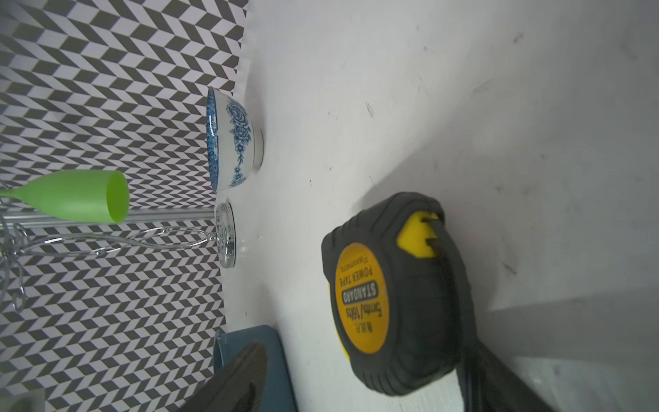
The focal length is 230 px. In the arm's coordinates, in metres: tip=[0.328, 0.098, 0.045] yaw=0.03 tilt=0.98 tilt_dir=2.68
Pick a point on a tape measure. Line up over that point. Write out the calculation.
Tape measure: pixel (392, 296)
Going straight down, the gripper lands at: (357, 347)
Error right in the image ~ 0.020 m
Error up in the image ~ 0.027 m
Image right, in the arm's axes = (cos(yaw), sin(yaw)) = (cos(0.03), sin(0.03)) = (1.000, 0.030)
Image up, in the arm's axes = (-sin(yaw), cos(yaw)) = (-0.030, 1.000)
Move = error right * image right + error up * image up = 0.020 * (1.000, 0.030) + 0.027 * (-0.030, 1.000) = (0.019, 0.028) m
Goal = tip + move = (0.328, 0.098) + (0.019, 0.028) = (0.347, 0.126) m
Length of the move = sqrt(0.019**2 + 0.028**2) = 0.034 m
Lined up before moving (within 0.02 m)? 0.034 >= 0.02, so no
